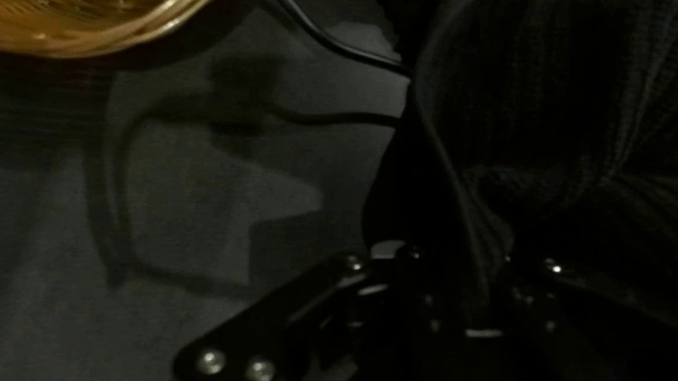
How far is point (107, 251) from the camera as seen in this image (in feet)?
0.678

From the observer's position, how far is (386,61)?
0.198 meters

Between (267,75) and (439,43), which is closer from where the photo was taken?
(439,43)

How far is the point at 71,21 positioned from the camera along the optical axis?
208mm

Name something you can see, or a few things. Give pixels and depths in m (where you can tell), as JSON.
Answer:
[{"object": "black cable", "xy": [335, 43]}, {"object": "wicker basket", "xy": [162, 21], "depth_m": 0.156}]

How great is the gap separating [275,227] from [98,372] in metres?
0.104

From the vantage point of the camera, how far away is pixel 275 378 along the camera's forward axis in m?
0.086

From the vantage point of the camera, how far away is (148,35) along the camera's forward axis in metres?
0.156

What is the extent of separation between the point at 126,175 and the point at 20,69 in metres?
0.084

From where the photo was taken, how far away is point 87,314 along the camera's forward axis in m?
0.204

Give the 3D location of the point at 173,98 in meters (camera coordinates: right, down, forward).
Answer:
(-0.080, -0.044, 0.212)

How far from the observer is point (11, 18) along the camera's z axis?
0.641ft

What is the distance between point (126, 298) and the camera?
202mm

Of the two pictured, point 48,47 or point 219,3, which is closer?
point 48,47

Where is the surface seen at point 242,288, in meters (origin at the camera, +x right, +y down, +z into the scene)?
(-0.043, 0.044, 0.195)

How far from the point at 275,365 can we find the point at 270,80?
15.0 cm

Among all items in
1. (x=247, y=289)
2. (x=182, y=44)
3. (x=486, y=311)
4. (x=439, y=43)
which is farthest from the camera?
(x=182, y=44)
